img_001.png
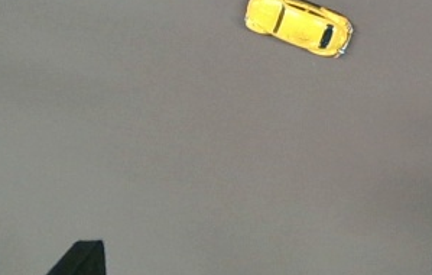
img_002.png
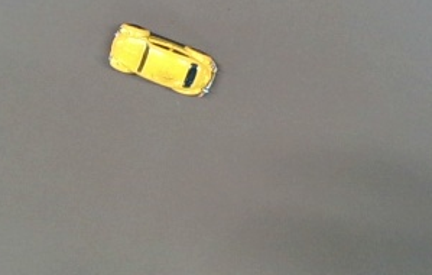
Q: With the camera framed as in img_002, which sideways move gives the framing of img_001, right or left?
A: left
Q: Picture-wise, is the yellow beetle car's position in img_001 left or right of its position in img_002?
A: right
